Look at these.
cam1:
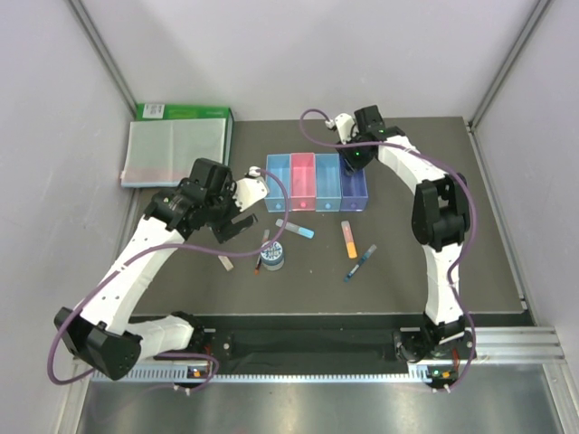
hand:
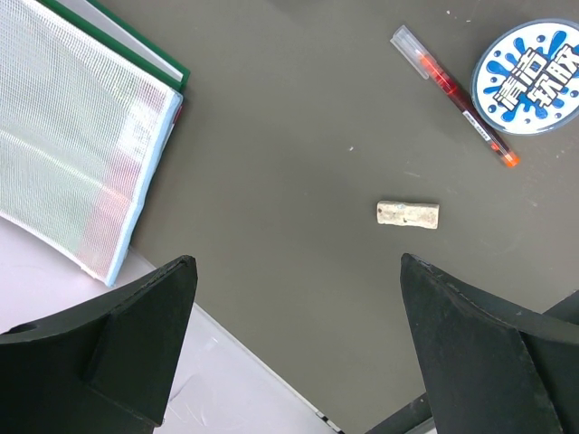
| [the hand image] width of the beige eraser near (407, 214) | 23 millimeters |
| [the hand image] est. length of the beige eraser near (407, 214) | 54 millimeters |
